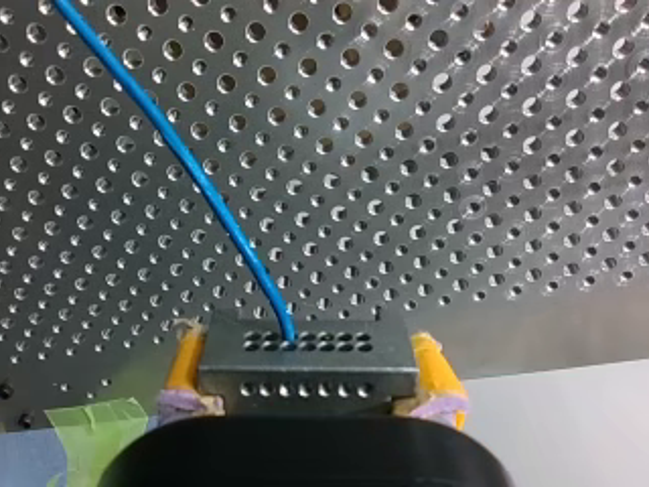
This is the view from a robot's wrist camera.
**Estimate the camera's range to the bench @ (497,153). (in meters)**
0.301 meters

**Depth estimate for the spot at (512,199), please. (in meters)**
0.317 meters

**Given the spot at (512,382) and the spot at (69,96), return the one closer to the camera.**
the spot at (69,96)

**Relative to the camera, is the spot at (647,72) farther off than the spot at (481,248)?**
no

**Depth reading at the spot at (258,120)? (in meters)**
0.294 meters

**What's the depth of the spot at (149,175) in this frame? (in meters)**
0.311 meters

